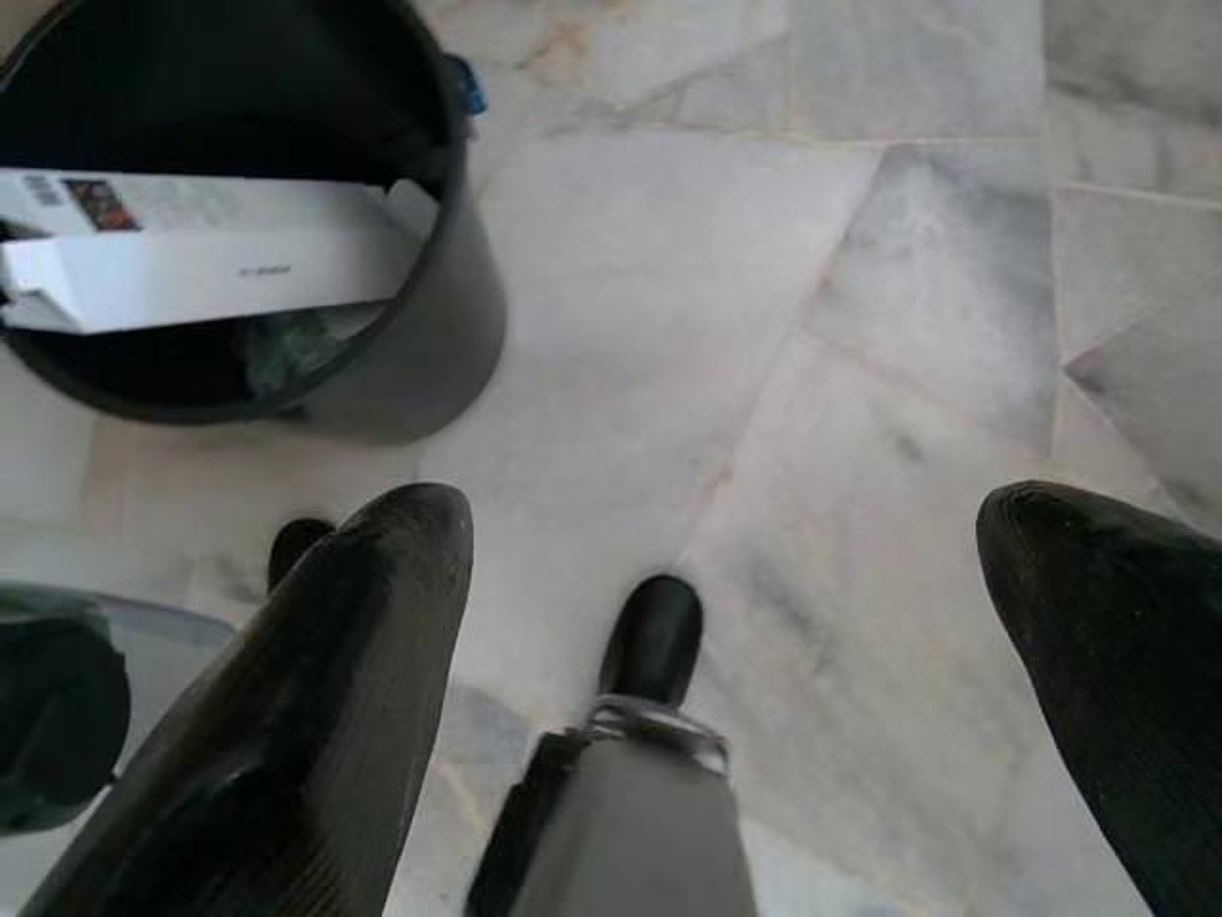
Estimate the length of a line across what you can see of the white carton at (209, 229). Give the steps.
Actual size ≈ 9.1 cm
Edges: (206, 319), (212, 177)
Apparent size = √((212 - 206)² + (319 - 177)²) = 142 px
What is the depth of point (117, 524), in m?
0.698
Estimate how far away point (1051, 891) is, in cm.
60.4
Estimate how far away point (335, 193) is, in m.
0.547
